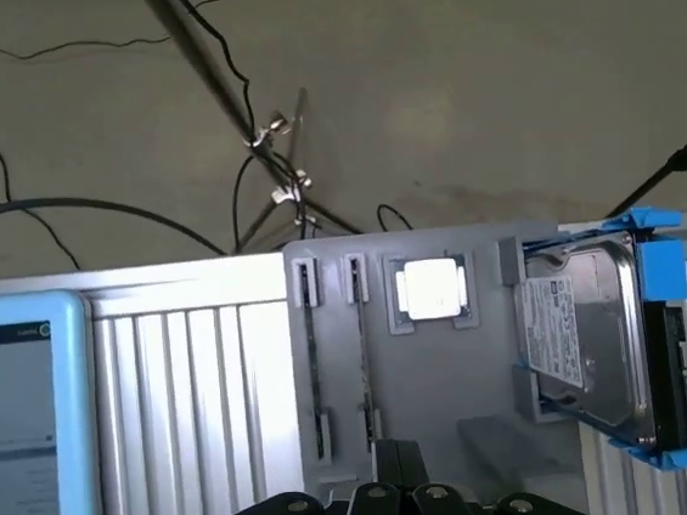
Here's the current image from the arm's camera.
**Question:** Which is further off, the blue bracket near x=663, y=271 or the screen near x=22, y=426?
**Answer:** The screen is further.

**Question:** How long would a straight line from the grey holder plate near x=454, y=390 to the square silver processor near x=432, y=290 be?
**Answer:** Close to 3.0 in.

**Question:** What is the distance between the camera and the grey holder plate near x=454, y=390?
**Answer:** 13.7 in from the camera.

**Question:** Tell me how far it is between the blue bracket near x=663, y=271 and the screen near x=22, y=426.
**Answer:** Around 15.6 in.

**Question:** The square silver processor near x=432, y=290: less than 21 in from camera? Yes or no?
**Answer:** yes

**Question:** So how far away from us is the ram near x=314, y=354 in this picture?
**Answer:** Approximately 13.7 in.

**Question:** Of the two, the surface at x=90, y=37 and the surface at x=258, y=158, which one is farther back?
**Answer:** That's the surface at x=90, y=37.

